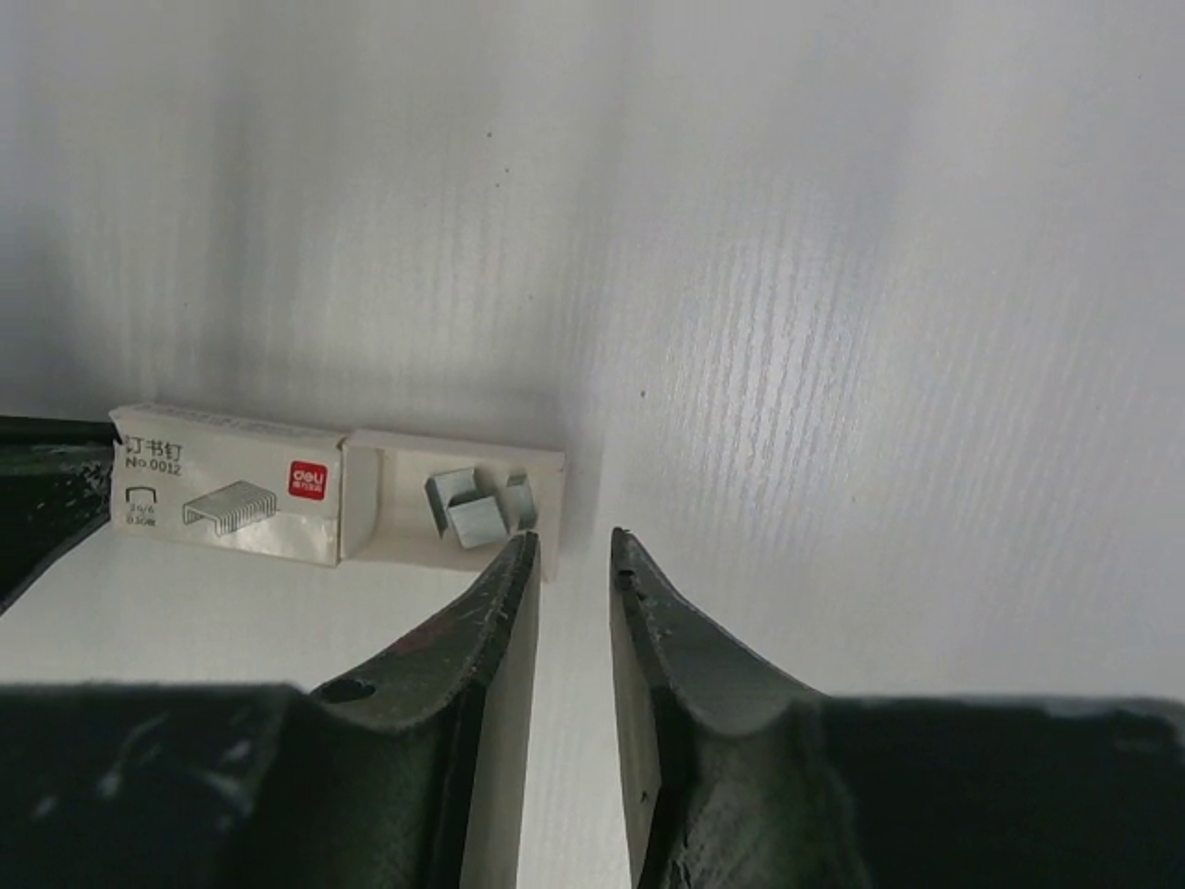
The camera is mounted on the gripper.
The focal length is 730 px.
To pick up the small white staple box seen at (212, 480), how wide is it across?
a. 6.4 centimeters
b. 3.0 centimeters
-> b. 3.0 centimeters
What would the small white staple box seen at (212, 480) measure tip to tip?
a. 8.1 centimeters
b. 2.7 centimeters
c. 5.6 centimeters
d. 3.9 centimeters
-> c. 5.6 centimeters
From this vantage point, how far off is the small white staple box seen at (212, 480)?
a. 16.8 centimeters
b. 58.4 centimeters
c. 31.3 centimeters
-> a. 16.8 centimeters
